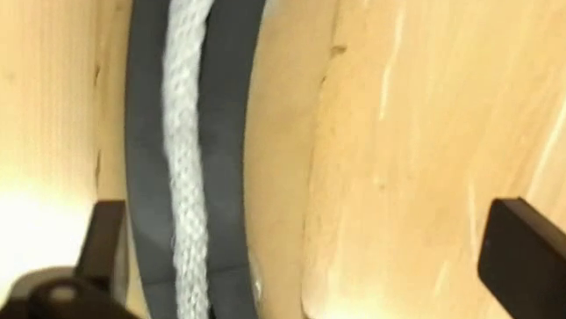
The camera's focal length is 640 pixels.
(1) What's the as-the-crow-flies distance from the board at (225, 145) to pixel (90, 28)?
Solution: ~11.9 centimetres.
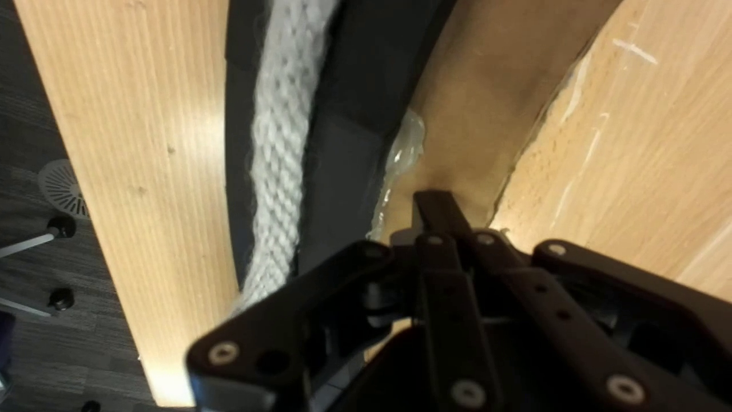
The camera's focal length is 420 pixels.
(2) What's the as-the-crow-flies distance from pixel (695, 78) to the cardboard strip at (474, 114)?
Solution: ~14.3 centimetres.
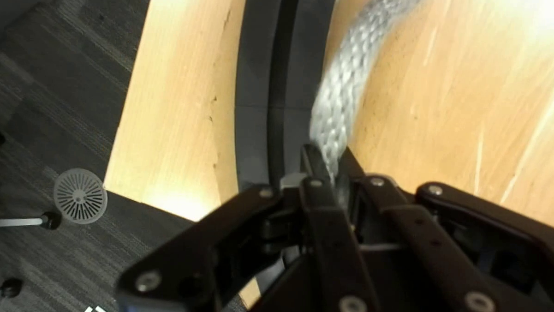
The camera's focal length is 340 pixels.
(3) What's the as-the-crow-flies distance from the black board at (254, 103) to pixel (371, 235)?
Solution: ~16.5 centimetres.
